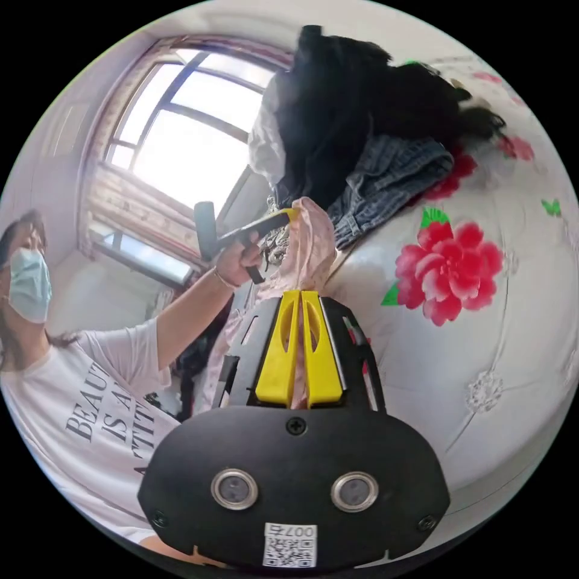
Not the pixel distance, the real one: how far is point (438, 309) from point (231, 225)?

69.7in

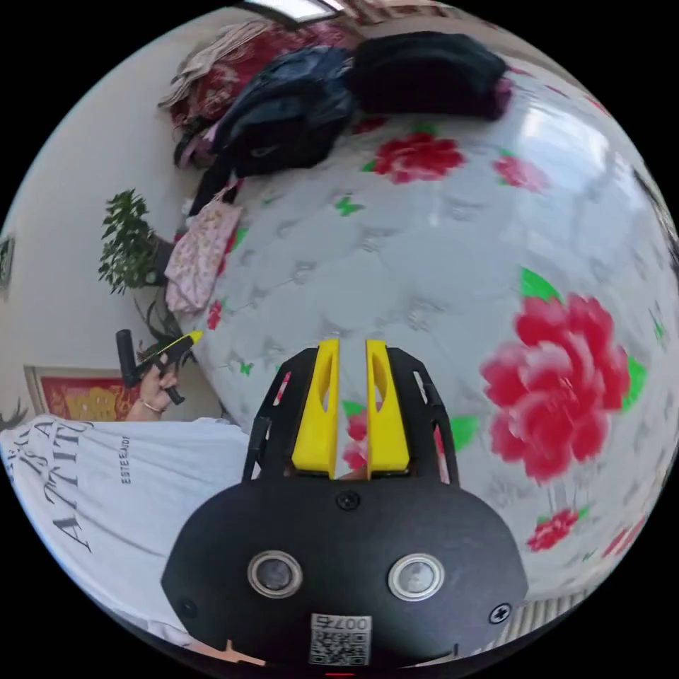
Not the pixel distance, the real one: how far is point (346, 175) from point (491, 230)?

9.6in

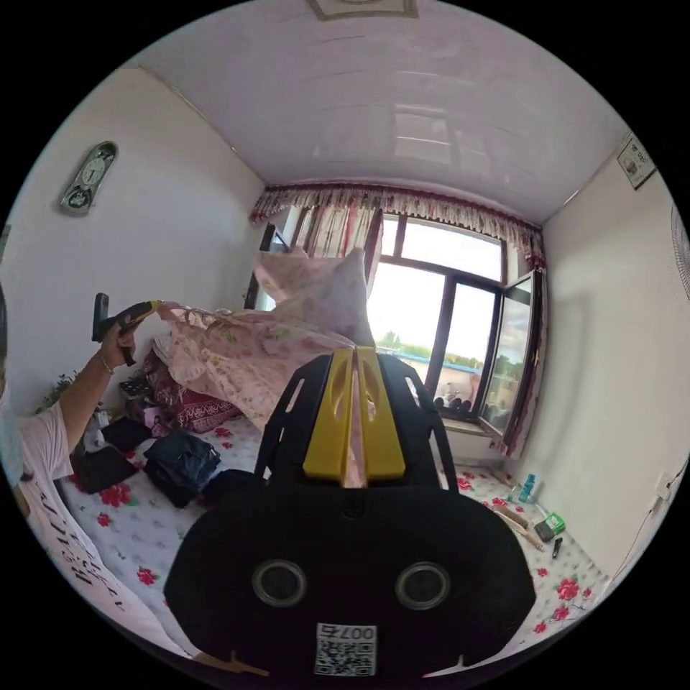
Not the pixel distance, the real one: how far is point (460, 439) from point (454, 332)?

39.7in

